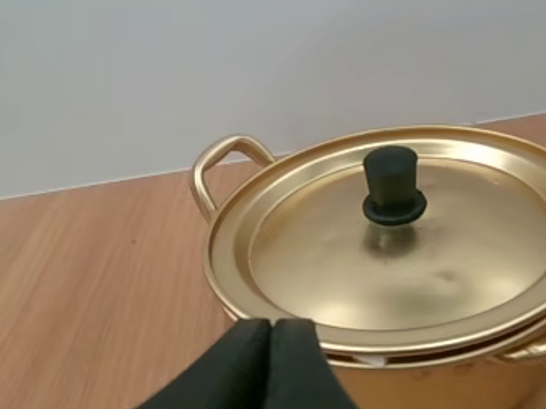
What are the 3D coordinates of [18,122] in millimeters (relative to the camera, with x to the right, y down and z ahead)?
(-191, -62, 498)

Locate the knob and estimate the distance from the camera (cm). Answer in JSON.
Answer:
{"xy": [394, 185], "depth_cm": 24.4}

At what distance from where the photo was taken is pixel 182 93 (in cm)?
48.1

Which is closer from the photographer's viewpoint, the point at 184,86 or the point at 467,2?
the point at 467,2

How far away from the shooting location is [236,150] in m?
0.318

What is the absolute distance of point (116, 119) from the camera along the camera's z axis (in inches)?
19.44

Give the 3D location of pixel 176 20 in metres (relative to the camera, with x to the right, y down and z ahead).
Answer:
(-0.067, -0.130, 0.451)

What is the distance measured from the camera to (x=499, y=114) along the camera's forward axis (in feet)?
1.582

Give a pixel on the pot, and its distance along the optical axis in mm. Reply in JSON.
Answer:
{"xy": [446, 391], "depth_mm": 215}

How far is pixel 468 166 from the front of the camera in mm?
294

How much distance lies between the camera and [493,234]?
237mm

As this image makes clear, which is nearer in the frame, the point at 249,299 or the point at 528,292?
the point at 528,292

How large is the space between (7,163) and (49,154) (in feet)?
0.112

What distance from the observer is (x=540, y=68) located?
461mm

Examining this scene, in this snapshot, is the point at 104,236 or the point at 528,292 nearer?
the point at 528,292

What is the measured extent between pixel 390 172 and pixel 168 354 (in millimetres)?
164

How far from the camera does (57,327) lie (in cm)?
37.5

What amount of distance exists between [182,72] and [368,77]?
0.450 feet

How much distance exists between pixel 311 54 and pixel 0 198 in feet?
0.910
